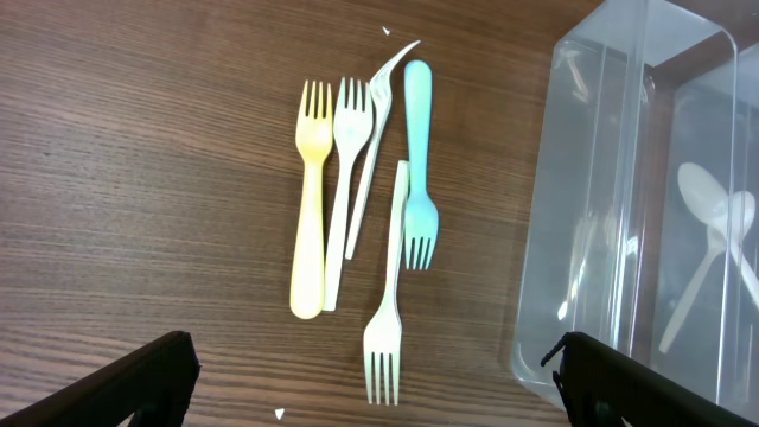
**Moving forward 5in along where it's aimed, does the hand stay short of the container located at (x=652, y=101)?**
Yes

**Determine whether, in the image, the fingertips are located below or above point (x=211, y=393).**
Above

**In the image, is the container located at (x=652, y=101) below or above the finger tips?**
Above

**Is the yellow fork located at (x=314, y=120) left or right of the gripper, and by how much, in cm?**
Left by 4.5cm

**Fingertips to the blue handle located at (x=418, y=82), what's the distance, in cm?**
Approximately 23.9cm

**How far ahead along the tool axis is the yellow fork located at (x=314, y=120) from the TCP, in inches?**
Approximately 7.9in

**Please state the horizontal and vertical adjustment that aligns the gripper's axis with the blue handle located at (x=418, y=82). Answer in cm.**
Right by 2.9cm / up by 3.4cm

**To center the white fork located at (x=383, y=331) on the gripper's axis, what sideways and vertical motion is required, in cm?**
Right by 0.3cm / down by 11.6cm

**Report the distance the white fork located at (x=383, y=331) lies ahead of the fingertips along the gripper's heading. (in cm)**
Approximately 13.0cm

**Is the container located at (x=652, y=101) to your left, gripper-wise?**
No

